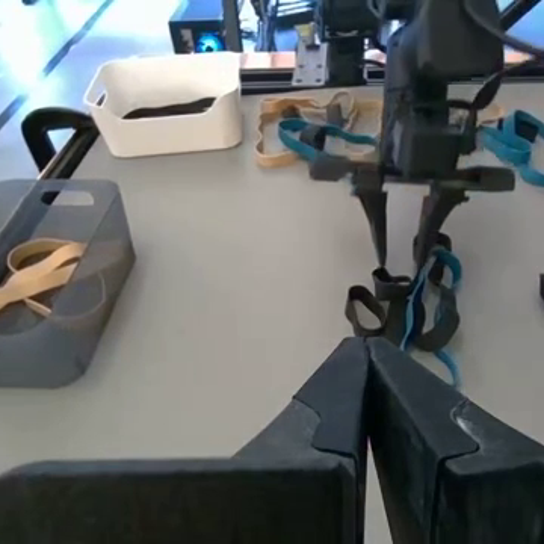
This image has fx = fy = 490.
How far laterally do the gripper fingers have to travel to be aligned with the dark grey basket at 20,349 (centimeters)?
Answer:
23.4 cm to the left
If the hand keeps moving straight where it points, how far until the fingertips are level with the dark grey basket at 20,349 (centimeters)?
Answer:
22.5 cm
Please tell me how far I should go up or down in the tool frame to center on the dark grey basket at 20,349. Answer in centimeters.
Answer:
12.0 cm down
